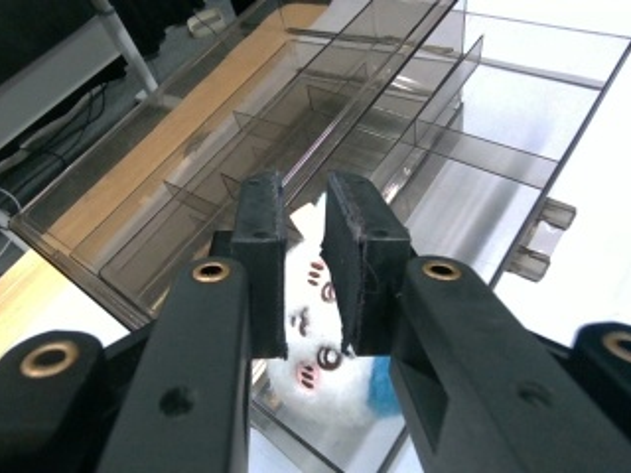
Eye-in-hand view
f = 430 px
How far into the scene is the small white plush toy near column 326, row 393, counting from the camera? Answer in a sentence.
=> The estimated depth of the small white plush toy near column 326, row 393 from the camera is 13 centimetres.
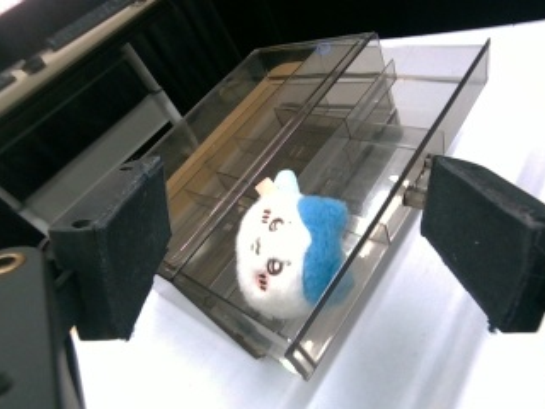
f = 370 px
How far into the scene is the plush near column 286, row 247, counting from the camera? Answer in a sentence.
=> The estimated depth of the plush near column 286, row 247 from the camera is 17 centimetres.
